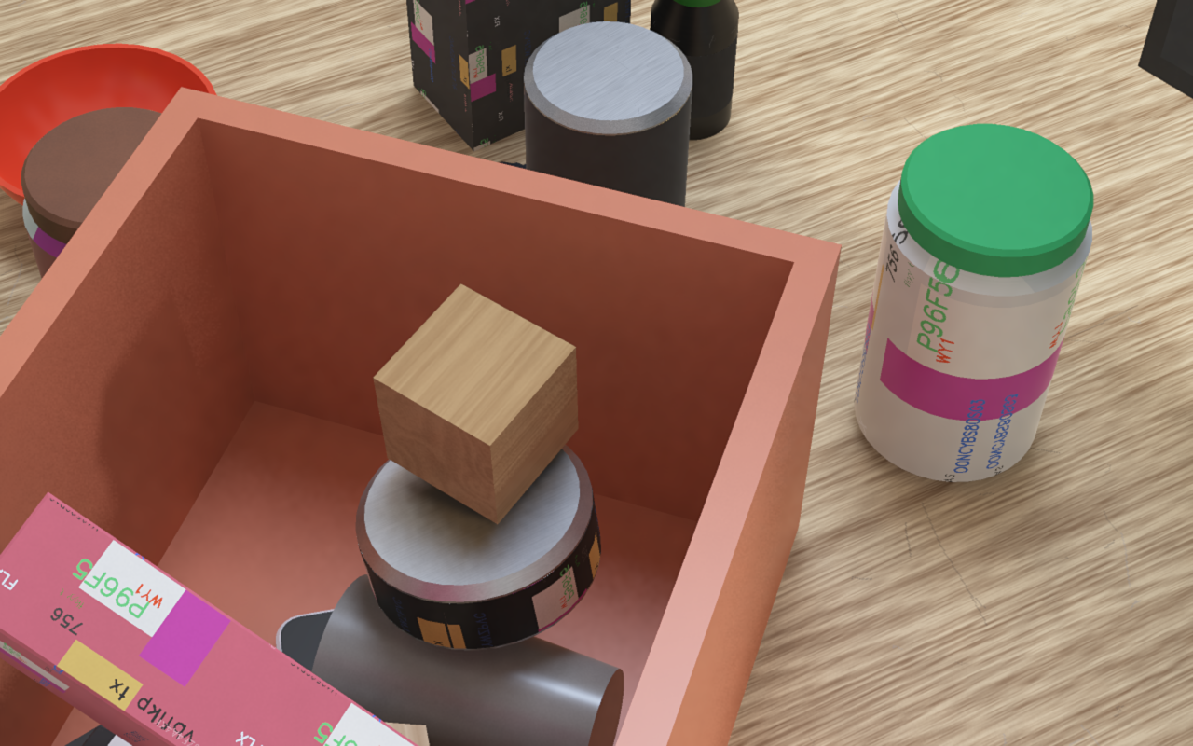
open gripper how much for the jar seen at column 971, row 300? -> approximately 78 millimeters
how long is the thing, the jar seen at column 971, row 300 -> approximately 155 millimeters
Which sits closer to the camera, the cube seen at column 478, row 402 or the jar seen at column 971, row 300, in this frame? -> the cube
